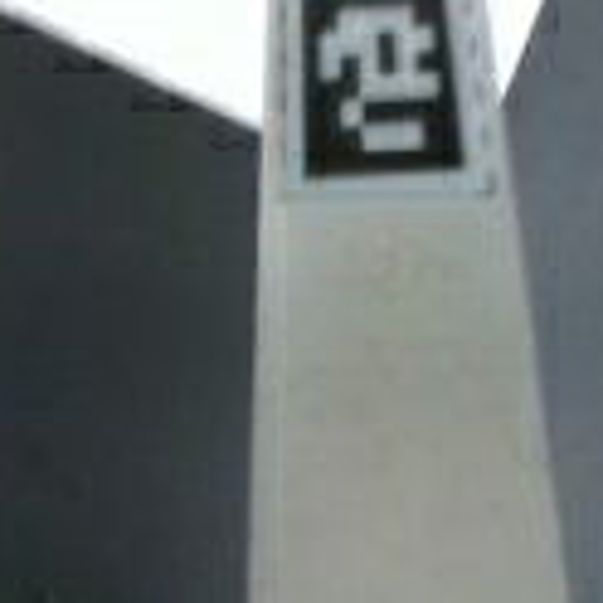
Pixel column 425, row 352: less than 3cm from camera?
No.
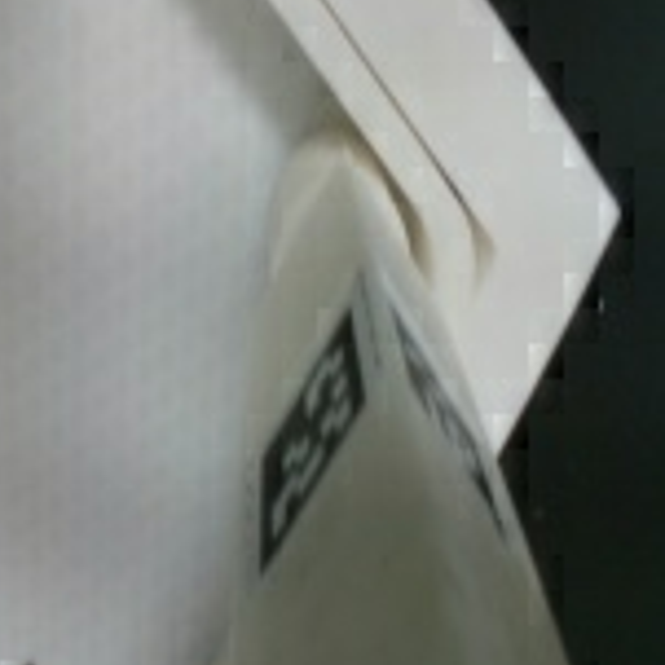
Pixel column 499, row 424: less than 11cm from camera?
No.
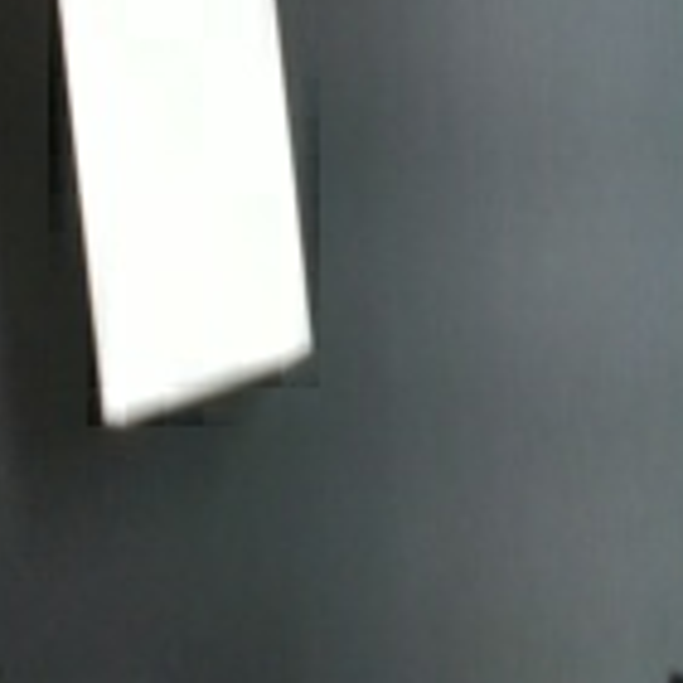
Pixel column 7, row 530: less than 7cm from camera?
No.
